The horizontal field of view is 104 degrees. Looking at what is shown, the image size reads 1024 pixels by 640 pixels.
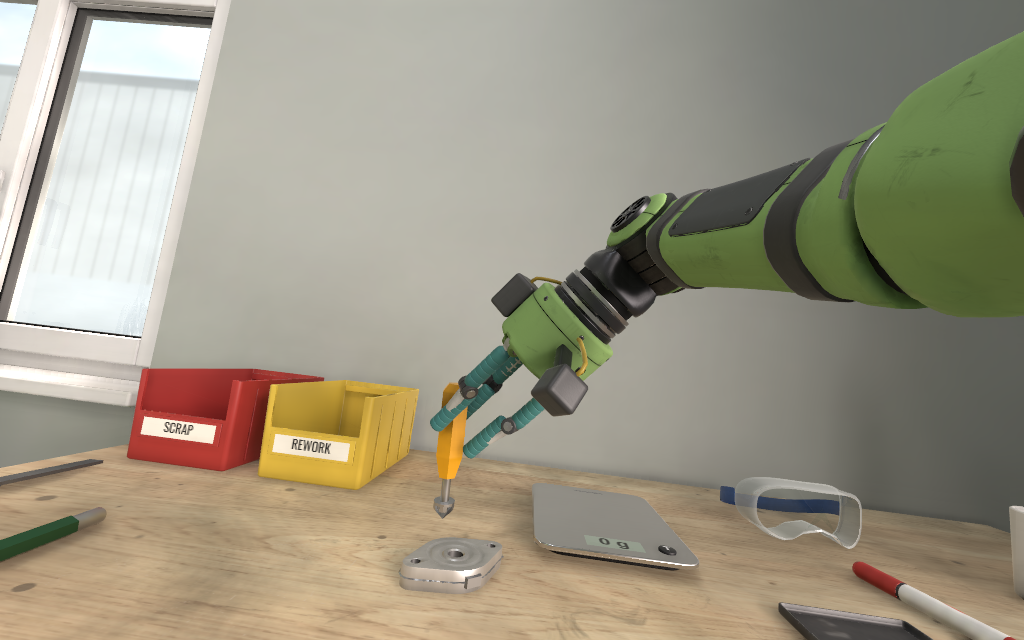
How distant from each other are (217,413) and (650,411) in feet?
2.656

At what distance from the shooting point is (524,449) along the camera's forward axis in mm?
809

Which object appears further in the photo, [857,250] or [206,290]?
[206,290]

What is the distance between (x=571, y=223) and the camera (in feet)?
2.829

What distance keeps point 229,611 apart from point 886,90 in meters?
1.362

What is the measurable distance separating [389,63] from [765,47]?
0.849m

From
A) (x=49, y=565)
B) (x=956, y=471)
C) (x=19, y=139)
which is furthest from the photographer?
(x=19, y=139)

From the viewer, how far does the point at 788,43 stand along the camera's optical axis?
2.925 ft

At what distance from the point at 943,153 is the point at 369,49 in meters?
1.111

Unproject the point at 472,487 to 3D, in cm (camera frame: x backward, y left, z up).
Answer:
(-61.1, 6.0, -25.6)

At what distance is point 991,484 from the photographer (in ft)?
2.513

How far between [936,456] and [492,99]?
1.162 metres

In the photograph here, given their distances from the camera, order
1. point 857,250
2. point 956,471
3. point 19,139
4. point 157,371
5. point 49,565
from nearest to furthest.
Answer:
point 857,250 → point 49,565 → point 157,371 → point 956,471 → point 19,139

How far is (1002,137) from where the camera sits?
0.090 metres

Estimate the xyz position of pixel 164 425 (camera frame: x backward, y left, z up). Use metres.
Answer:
(-0.554, 0.481, -0.146)

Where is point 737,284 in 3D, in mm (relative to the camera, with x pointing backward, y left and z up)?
(-213, -120, 19)

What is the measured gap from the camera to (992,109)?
9.5 centimetres

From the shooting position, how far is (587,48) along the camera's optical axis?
0.910 meters

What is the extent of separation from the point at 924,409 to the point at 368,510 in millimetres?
1031

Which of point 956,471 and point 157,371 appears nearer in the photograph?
point 157,371

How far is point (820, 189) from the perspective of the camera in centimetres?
14.4

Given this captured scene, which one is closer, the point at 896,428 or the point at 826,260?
the point at 826,260

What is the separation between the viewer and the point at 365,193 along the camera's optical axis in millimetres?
890
